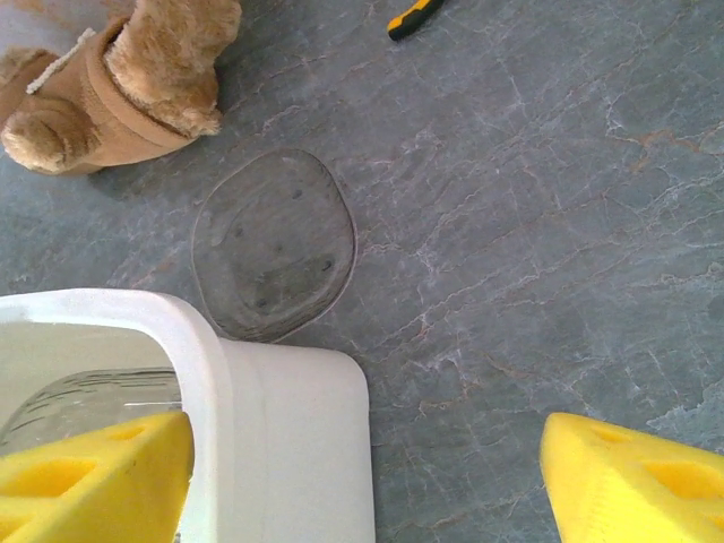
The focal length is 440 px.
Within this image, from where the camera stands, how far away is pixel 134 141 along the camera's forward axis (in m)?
0.36

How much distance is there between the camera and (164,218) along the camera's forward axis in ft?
1.35

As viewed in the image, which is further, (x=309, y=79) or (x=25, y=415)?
(x=309, y=79)

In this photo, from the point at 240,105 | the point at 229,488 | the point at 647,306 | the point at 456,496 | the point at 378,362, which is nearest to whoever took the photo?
the point at 229,488

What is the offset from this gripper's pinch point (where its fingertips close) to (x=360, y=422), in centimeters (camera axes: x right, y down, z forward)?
(-0.4, 6.4, 18.9)

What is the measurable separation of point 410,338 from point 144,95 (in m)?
0.27

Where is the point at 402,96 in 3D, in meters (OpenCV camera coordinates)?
(0.027, -0.128, 0.330)

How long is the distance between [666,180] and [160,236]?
1.307ft

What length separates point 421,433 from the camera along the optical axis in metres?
0.29

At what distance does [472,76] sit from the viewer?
311 mm

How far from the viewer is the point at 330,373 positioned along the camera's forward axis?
266 millimetres

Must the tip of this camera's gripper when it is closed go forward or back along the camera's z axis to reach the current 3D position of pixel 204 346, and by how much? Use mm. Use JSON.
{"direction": "forward", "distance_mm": 51}

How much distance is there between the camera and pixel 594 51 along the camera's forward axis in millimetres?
280

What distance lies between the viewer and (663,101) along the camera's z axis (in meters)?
0.26

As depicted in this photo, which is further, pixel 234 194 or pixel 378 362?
pixel 234 194

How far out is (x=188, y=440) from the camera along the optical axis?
9.3 centimetres

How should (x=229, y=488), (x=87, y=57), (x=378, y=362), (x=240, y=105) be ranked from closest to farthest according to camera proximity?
1. (x=229, y=488)
2. (x=378, y=362)
3. (x=87, y=57)
4. (x=240, y=105)

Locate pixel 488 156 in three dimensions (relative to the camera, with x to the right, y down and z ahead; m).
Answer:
(0.082, -0.075, 0.297)

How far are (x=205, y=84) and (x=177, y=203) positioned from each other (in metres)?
0.11

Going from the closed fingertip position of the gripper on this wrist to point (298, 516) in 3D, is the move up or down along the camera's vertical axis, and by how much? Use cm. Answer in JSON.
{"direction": "down", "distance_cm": 8.1}

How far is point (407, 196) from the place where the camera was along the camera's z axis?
1.037 ft

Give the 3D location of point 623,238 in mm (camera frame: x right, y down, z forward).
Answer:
(151, -17, 257)

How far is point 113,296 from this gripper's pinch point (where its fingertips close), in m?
0.12

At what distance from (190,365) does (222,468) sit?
0.110 ft

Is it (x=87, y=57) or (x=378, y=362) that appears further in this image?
(x=87, y=57)

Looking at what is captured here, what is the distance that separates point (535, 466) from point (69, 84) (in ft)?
1.42

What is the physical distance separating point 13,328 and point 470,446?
251 mm
